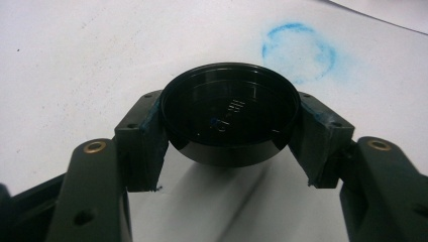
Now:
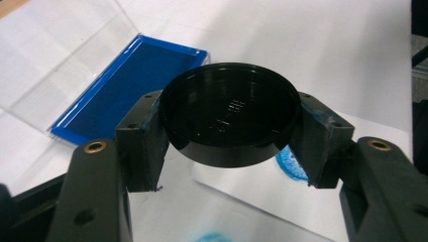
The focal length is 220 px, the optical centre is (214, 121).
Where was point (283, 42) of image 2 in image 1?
out of view
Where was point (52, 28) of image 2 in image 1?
out of view
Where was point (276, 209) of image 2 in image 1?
[362, 9]
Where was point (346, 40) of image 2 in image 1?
out of view
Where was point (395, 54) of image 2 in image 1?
out of view
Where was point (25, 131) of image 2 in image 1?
out of view
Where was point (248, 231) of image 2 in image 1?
[330, 24]
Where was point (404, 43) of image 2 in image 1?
out of view
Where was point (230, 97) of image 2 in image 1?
moved
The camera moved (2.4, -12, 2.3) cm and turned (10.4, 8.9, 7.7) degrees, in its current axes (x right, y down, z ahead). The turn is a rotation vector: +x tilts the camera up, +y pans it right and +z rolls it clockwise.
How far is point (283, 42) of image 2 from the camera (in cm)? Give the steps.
Same point in image 1: out of view, so can't triangulate
Estimated depth ≈ 24.6 cm
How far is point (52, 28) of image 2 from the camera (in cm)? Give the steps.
Same point in image 1: out of view, so can't triangulate
Estimated depth ≈ 28.4 cm
